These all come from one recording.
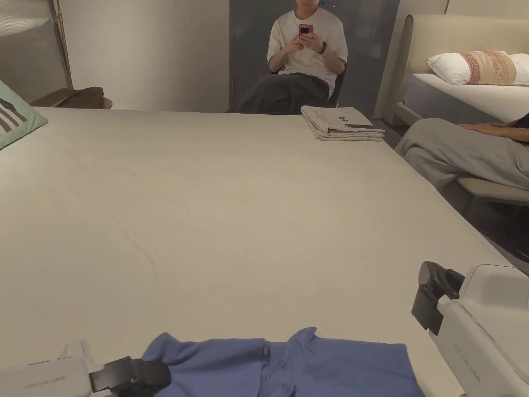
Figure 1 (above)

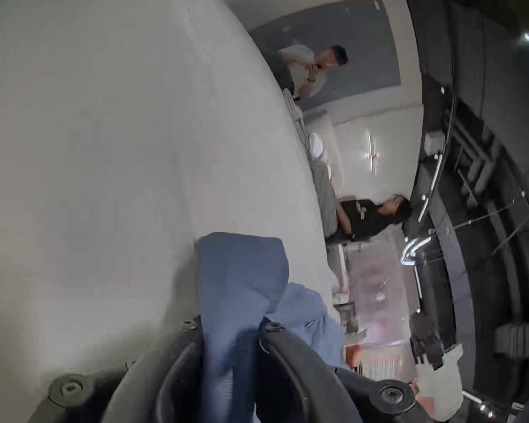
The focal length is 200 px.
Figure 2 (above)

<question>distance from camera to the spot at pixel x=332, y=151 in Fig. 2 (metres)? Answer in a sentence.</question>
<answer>The camera is separated from the spot at pixel x=332, y=151 in Fig. 2 by 3.31 m.</answer>
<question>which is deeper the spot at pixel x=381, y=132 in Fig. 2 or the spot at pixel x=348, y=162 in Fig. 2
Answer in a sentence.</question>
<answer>Of the spot at pixel x=381, y=132 in Fig. 2 and the spot at pixel x=348, y=162 in Fig. 2, the more distant from the viewpoint is the spot at pixel x=348, y=162 in Fig. 2.</answer>
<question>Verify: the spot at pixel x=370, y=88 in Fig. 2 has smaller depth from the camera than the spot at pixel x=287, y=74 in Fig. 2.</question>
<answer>No</answer>
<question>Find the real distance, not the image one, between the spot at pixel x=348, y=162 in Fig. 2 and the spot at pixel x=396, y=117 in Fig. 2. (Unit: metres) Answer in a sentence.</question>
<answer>The distance separating the spot at pixel x=348, y=162 in Fig. 2 and the spot at pixel x=396, y=117 in Fig. 2 is roughly 1.34 m.</answer>
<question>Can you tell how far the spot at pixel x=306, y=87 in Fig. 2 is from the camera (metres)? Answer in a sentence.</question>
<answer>From the lens, the spot at pixel x=306, y=87 in Fig. 2 is about 1.61 m away.</answer>
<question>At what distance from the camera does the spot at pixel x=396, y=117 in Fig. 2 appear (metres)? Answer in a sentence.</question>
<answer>The estimated depth of the spot at pixel x=396, y=117 in Fig. 2 from the camera is 2.83 m.</answer>
